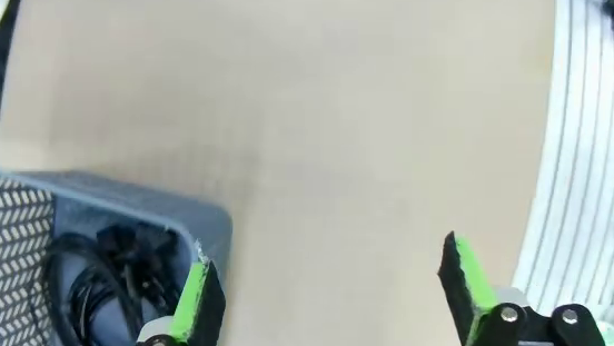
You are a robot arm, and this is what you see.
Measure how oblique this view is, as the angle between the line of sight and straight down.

6 degrees

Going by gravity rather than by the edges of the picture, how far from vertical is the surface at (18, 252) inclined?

3 degrees

